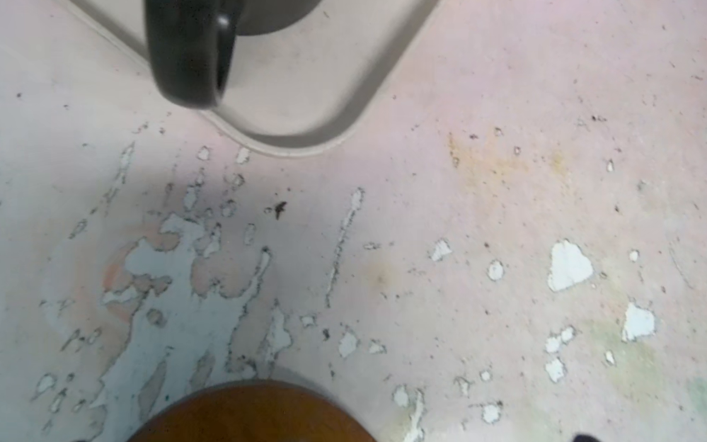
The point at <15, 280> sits 5.9 inches from the camera.
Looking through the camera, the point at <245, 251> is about 6.6 inches away.
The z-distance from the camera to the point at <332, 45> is 7.2 inches.
